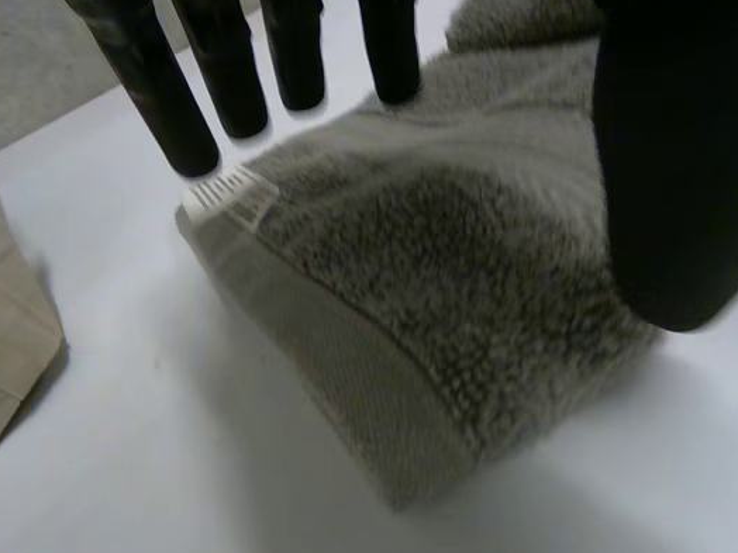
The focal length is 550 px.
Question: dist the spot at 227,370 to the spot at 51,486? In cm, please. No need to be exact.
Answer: I get 6 cm.

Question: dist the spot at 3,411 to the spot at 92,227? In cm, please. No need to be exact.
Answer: I get 13 cm.

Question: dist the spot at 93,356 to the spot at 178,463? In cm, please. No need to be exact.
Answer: I get 7 cm.

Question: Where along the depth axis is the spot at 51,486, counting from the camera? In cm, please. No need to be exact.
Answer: About 16 cm.

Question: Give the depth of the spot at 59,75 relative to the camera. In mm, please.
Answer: Estimated at 582 mm.

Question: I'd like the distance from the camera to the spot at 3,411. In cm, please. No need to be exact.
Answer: I'd estimate 18 cm.

